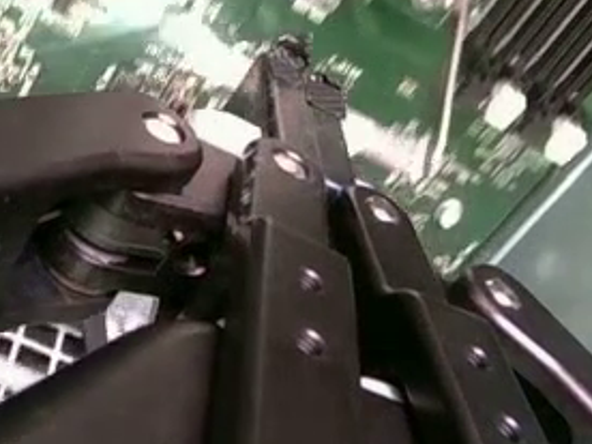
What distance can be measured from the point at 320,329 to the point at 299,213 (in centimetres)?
3.1

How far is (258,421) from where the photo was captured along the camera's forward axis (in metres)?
0.072

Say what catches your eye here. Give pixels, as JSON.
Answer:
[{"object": "thin wire lever", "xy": [451, 89]}]

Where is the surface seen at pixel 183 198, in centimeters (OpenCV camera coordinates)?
(-1.5, -0.3, 11.4)

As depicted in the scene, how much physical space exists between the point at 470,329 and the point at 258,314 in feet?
0.105

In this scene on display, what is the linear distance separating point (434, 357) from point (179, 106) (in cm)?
15.2

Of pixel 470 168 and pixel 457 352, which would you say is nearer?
pixel 457 352

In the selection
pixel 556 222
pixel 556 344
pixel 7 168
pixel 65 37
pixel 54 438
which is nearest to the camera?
pixel 54 438

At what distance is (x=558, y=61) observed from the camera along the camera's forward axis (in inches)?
9.01

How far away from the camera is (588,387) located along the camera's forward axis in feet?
0.371

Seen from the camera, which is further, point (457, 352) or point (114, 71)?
point (114, 71)

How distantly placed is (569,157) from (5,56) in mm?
153

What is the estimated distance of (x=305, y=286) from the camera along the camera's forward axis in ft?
0.313

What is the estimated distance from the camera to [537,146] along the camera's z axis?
24.8 centimetres

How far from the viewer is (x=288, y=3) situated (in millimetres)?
219

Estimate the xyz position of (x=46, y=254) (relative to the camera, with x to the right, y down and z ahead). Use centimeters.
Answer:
(-3.3, 0.4, 10.9)

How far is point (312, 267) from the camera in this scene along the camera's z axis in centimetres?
9.8

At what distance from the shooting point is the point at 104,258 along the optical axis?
0.110 metres
